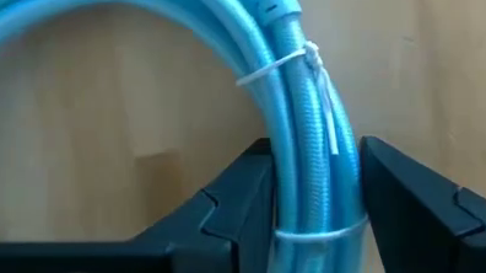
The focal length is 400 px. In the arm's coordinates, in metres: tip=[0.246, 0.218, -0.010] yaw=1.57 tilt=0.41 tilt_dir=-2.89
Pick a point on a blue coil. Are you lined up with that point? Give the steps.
Blue coil: at (313, 194)
Going straight down, the gripper lands at: (328, 159)
Error right in the image ≈ -0.003 m
Error up in the image ≈ -0.006 m
Image right, in the arm's axes = (cos(yaw), sin(yaw)) = (cos(1.57), sin(1.57)) = (0.001, 1.000)
Image up, in the arm's axes = (-sin(yaw), cos(yaw)) = (-1.000, 0.001)
Move = error right · image right + error up · image up = -0.003 · (0.001, 1.000) + (-0.006) · (-1.000, 0.001) = (0.006, -0.003) m
Goal = tip + move = (0.246, 0.218) + (0.006, -0.003) = (0.252, 0.215) m
Distance to move = √(0.006² + (-0.003)²) = 0.007 m
Lined up (within 0.02 m)? 0.007 < 0.02, so yes
